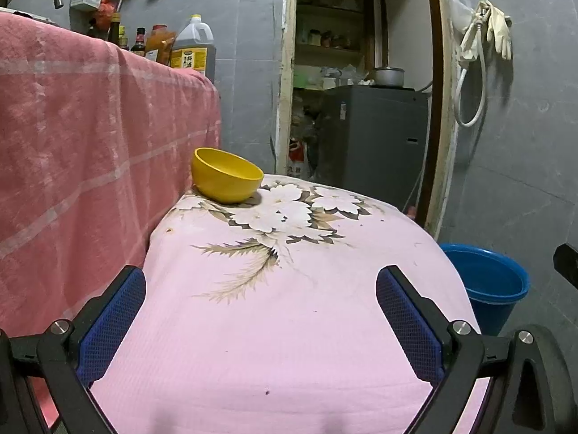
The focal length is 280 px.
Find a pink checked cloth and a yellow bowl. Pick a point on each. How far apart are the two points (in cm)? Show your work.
Pink checked cloth: at (46, 149), depth ≈ 15.1 cm
Yellow bowl: at (223, 175), depth ≈ 45.0 cm
Difference across the image ≈ 9.3 cm
Depth difference = 45.0 - 15.1 = 29.9 cm
Straight-line distance = √(difference across the image² + depth difference²) = √(9.3² + 29.9²) = 31.3 cm
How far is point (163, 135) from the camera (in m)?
0.395
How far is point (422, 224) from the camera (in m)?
1.102
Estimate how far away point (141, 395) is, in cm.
13.8
